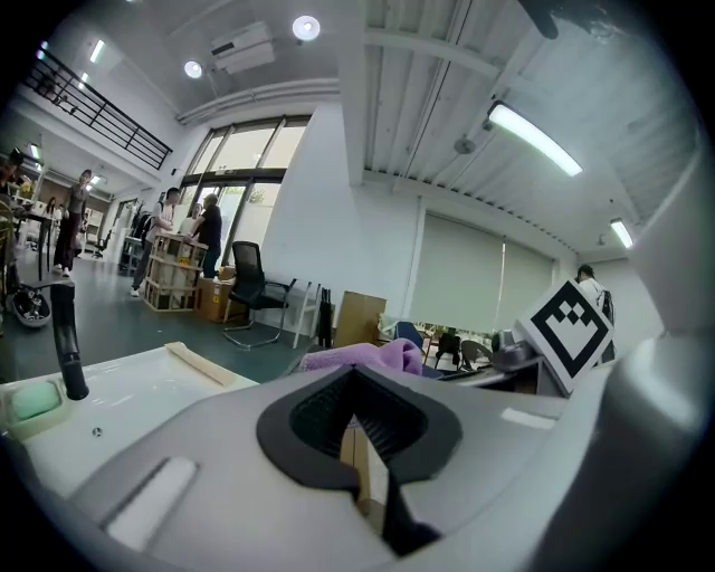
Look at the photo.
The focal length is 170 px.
<question>Tell me the distance from the viewpoint to the point at (436, 284).
[A] 2.44 m [B] 0.55 m [C] 1.16 m</question>
<answer>A</answer>
<question>distance from camera to the point at (299, 177)?
[A] 8.18 m [B] 2.46 m [C] 4.49 m [D] 1.35 m</question>
<answer>B</answer>
<question>Tell me the distance from the viewpoint to the point at (449, 301).
[A] 5.24 m [B] 2.42 m</question>
<answer>B</answer>
<question>What is the Euclidean distance between the point at (436, 284) and the point at (308, 164)?
[A] 2.86 m [B] 1.89 m</question>
<answer>A</answer>
<question>In three-dimensional space, how far apart are the point at (339, 203) and the point at (503, 249)?
[A] 1.77 m [B] 5.27 m [C] 9.09 m [D] 3.05 m</question>
<answer>D</answer>
<question>Depth to the point at (344, 152), please.
[A] 1.34 m [B] 4.51 m [C] 2.46 m</question>
<answer>C</answer>
<question>If I drew a straight line from the point at (449, 301) to the point at (299, 177), how long would it be?
[A] 1.44 m [B] 3.14 m</question>
<answer>B</answer>
<question>depth of the point at (308, 164)
[A] 2.47 m [B] 5.05 m</question>
<answer>A</answer>
